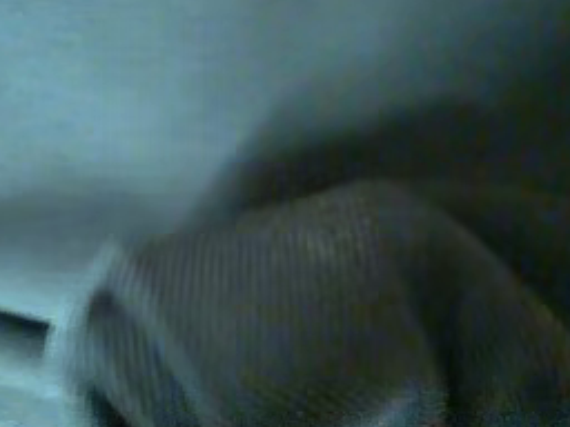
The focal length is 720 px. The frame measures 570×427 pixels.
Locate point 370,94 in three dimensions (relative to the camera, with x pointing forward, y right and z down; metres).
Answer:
(0.109, 0.012, -0.017)

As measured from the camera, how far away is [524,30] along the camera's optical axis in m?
0.10

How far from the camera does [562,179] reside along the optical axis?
0.11 m

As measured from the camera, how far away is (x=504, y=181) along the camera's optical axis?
109mm

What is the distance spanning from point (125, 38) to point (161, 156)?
19mm

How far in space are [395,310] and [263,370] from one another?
0.060 ft

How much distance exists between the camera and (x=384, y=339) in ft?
0.29

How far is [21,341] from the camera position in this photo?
0.14 m

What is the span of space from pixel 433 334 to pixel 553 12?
4.5 centimetres

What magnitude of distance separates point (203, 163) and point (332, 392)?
1.85 inches

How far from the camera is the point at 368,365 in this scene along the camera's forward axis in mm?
89

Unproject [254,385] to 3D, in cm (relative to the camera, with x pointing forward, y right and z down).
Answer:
(8.9, -0.4, 2.2)

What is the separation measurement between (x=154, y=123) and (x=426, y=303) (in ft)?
0.17

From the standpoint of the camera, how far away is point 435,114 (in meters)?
0.11

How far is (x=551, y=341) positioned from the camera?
96mm

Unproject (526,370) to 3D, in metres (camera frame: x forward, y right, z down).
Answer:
(0.094, 0.031, 0.020)

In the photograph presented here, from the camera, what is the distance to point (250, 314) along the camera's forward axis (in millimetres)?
91
